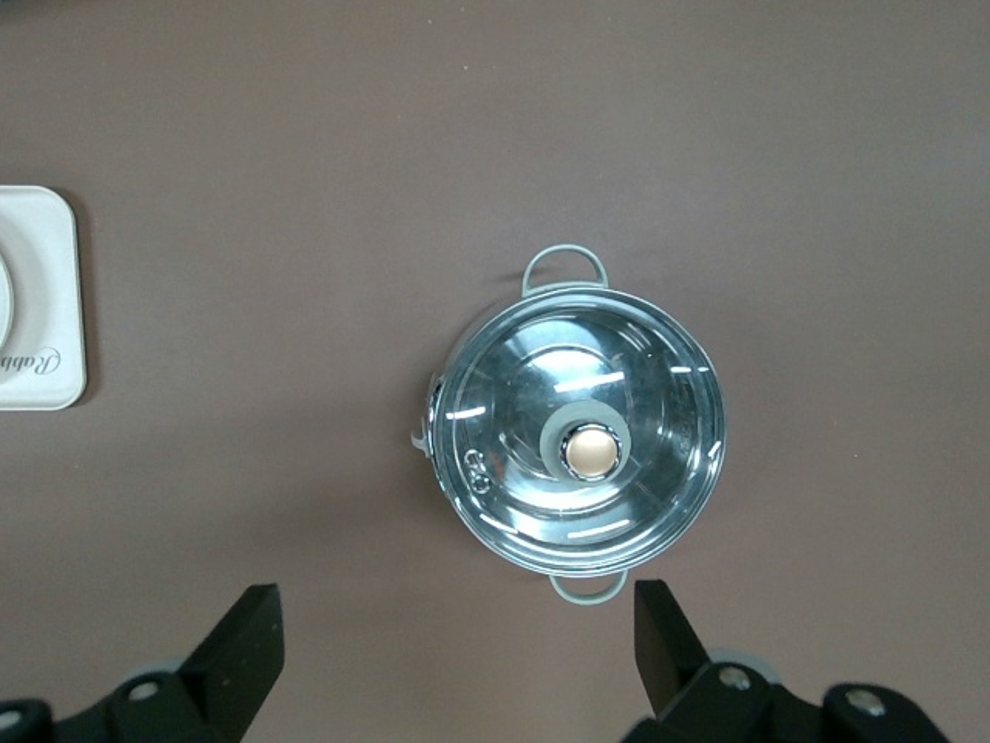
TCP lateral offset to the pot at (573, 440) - Right by 6.8 centimeters.
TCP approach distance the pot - 27.9 centimeters.
